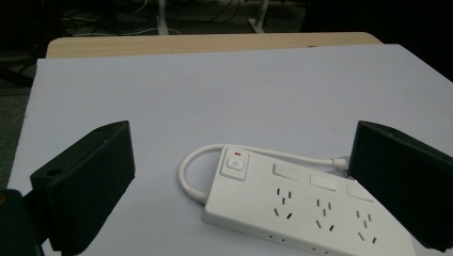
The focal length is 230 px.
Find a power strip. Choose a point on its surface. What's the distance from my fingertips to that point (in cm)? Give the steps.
Where the fingertips would meet: pixel (247, 132), depth ≈ 11.2 cm
Power strip: pixel (279, 201), depth ≈ 24.3 cm
Forward = object depth − fingertip depth = 24.3 − 11.2 = 13.1 cm
Right of the fingertips ≈ 4.5 cm
Down from the fingertips ≈ 7.4 cm
Distance = √(forward² + right² + down²) = √(13.1² + 4.5² + 7.4²) = 15.7 cm
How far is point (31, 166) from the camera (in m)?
0.249
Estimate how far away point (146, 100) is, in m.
0.337
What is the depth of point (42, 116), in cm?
29.3
